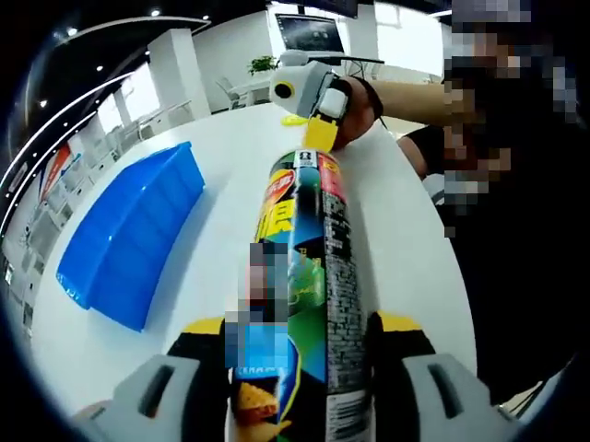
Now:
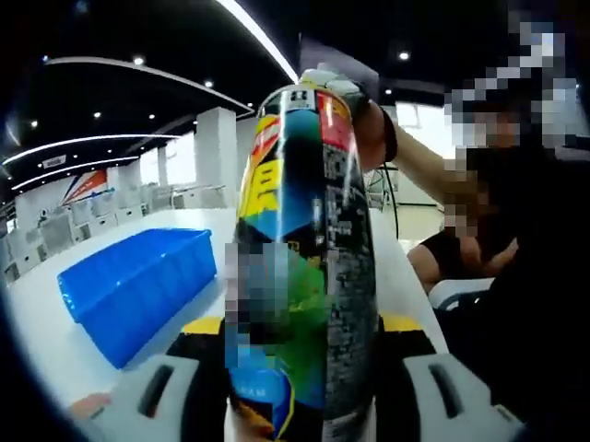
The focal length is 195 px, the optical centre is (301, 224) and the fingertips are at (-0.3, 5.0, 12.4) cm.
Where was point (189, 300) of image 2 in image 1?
[183, 222]
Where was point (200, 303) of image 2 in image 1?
[194, 223]
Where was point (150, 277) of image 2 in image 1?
[139, 216]
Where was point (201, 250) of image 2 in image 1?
[183, 165]
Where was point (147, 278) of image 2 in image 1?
[135, 219]
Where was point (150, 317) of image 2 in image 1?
[151, 259]
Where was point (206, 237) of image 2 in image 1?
[185, 150]
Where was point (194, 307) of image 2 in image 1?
[188, 228]
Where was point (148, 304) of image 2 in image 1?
[145, 246]
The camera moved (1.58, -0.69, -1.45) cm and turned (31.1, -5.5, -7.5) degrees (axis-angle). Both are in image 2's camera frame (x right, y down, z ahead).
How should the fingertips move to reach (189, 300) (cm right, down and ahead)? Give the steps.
Same point in image 1: (183, 222)
Lens distortion: too large to triangulate
Depth ≈ 21.2 cm
Right of the camera ≈ -14.8 cm
Down from the camera ≈ 10.1 cm
From the fingertips = (right, down, depth) - fingertips = (-14.8, 10.1, 21.2) - (-0.3, 5.0, 12.4) = (-14.5, 5.1, 8.8) cm
Would closing now pinch that exact spot? no
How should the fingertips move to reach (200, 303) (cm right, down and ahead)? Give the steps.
Same point in image 1: (194, 223)
Lens distortion: too large to triangulate
Depth ≈ 21.0 cm
Right of the camera ≈ -12.9 cm
Down from the camera ≈ 10.1 cm
From the fingertips = (right, down, depth) - fingertips = (-12.9, 10.1, 21.0) - (-0.3, 5.0, 12.4) = (-12.6, 5.1, 8.6) cm
Would closing now pinch that exact spot? no
